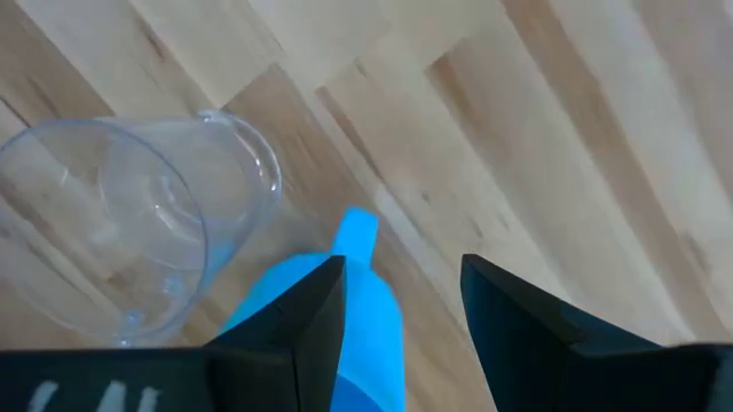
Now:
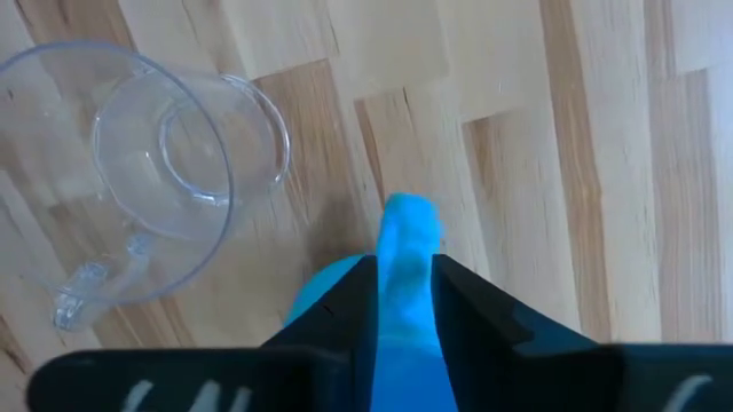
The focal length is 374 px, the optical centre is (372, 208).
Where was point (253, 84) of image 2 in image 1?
[223, 111]
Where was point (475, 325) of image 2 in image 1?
on the gripper
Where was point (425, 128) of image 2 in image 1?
[390, 90]
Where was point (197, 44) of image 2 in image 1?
[165, 96]
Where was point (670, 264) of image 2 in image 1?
[713, 130]
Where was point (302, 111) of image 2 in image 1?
[274, 119]
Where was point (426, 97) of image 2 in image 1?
[380, 60]
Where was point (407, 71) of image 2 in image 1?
[351, 43]
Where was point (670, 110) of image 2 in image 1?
out of view
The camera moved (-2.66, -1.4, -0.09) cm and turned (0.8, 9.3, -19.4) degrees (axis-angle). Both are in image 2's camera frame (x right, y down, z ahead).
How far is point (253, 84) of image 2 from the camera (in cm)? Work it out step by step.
Match in image 1: (223, 111)
Lens distortion: small
With the camera's turn undone = (223, 111) rotated by (-0.8, -9.3, 19.4) degrees = (194, 52)
Parallax in x = 194 - 253 = -59 px
Pixels from centre = 194 - 372 = -178 px
Depth = (focal length × move right - pixels from centre × move ahead) / parallax = (374 × (-2.66) - (-178) × (-0.09)) / (-59) = (-994.84 - 16.02) / (-59) = -1010.86 / (-59) = 17.1 cm
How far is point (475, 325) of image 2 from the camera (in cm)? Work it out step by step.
Match in image 1: it moves with the camera, so can't triangulate
Estimated depth ≈ 7.2 cm
